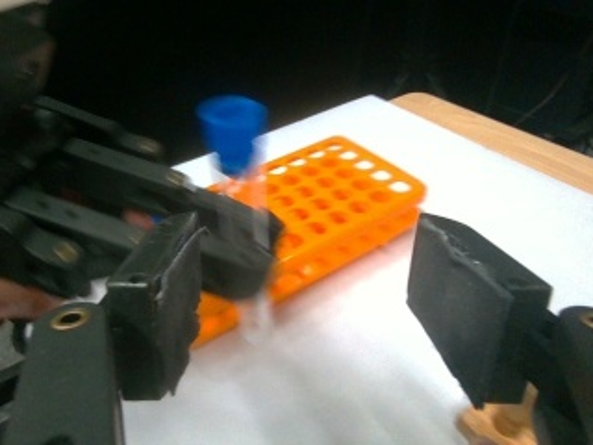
Prompt: Camera distance of the point at (354, 425) (m)? Tell me briefly.
Response: I'd estimate 0.248 meters.

Prompt: Camera distance of the point at (158, 299) (m)? Tell me briefly.
Response: I'd estimate 0.068 meters.

Prompt: Camera distance of the point at (569, 232) (m)? Tell me briefly.
Response: I'd estimate 0.367 meters.

Prompt: Camera distance of the point at (297, 219) (m)? Tell me briefly.
Response: I'd estimate 0.333 meters.

